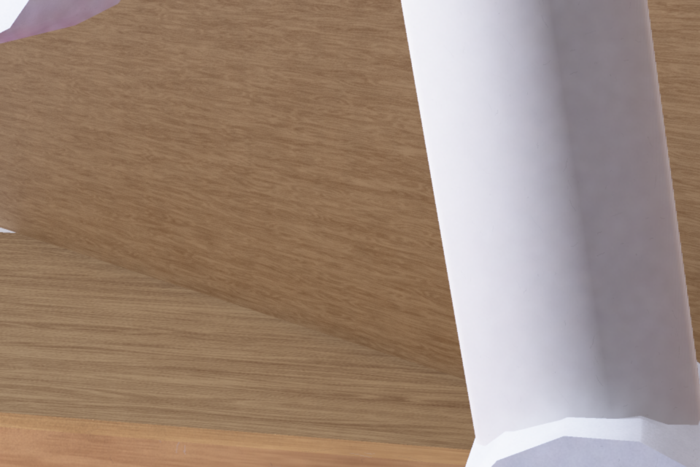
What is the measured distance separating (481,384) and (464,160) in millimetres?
79

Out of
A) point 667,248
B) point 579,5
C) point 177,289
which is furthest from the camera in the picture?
point 177,289

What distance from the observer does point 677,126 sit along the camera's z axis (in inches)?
118.98

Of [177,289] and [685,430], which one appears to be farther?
[177,289]

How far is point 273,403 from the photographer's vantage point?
136.64 inches

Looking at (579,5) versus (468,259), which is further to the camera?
(468,259)

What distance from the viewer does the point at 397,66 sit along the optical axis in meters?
3.615

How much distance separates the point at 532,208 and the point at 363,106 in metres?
3.293

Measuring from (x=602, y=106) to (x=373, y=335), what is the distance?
11.206 ft

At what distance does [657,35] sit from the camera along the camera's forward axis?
3.022 metres

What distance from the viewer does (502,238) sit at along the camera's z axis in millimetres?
461

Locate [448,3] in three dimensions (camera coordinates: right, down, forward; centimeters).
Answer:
(3.1, -7.2, 44.9)

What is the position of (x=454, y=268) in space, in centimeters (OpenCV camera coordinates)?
(3.5, 1.2, 48.3)

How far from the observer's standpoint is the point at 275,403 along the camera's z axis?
3.470 m

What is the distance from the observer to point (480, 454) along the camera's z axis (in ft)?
1.615

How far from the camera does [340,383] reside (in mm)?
3603

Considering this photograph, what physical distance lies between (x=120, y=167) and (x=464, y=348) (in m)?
4.214

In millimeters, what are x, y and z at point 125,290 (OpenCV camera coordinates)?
(-693, 176, 4450)

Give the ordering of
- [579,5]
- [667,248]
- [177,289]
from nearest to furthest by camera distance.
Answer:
[579,5]
[667,248]
[177,289]

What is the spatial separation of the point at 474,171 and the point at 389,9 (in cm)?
318.6

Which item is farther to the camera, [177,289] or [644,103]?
[177,289]

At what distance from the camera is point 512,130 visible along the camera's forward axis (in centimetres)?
44.9

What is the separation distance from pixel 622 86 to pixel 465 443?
2.810 metres
